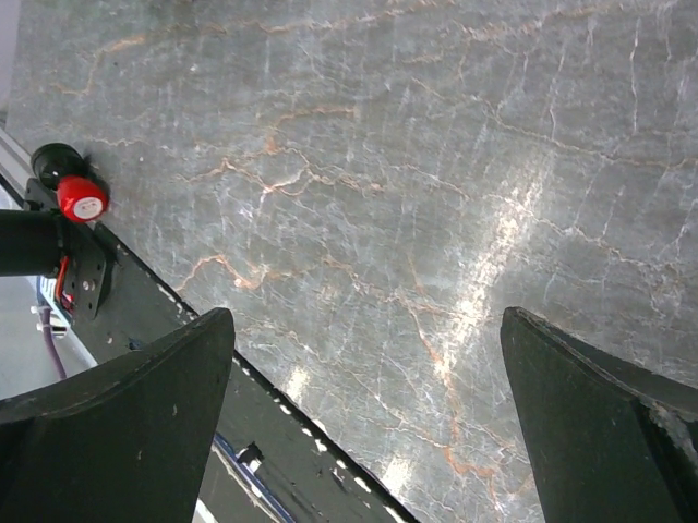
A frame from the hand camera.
The 3D distance between point (189, 41) and point (610, 309) comes to 33.2cm.
The range from the camera to point (548, 382) is 10.8cm.
Depth-wise, of point (339, 470) and point (189, 41), the nearer is point (339, 470).
Of point (649, 321) and point (75, 92), the shallower in depth is point (649, 321).
In this photo, of point (590, 408) and point (610, 309), the more distant one is point (610, 309).
